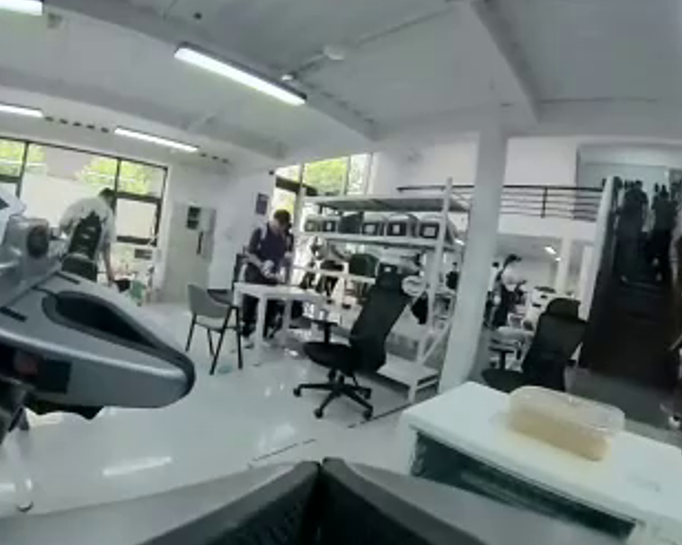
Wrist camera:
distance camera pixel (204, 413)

222.3 cm.

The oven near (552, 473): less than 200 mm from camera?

No.

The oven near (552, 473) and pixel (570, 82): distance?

330.6 cm.

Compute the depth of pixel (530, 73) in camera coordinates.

246.1 cm.

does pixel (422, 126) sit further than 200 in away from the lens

No.

